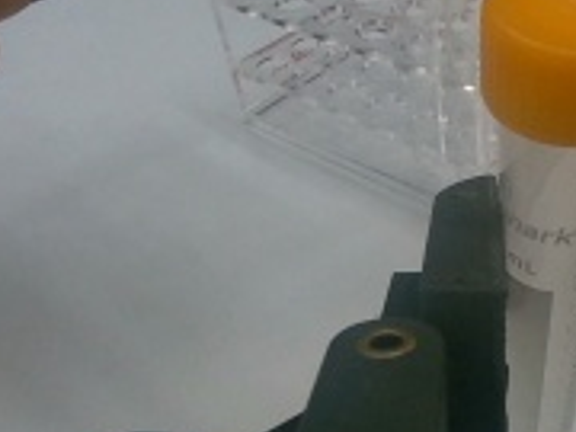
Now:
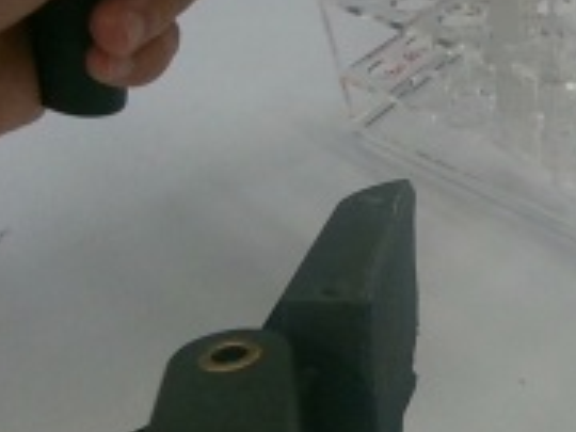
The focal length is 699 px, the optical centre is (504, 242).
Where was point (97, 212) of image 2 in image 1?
out of view
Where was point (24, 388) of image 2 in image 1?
out of view
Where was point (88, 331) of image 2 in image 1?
out of view
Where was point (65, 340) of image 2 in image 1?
out of view
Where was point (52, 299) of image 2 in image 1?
out of view
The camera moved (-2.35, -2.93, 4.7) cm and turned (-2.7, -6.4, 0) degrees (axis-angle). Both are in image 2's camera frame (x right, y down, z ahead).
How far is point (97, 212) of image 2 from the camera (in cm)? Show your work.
Same point in image 1: out of view, so can't triangulate
Depth ≈ 30.0 cm
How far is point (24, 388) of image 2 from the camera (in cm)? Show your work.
Same point in image 1: out of view, so can't triangulate
Depth ≈ 23.9 cm
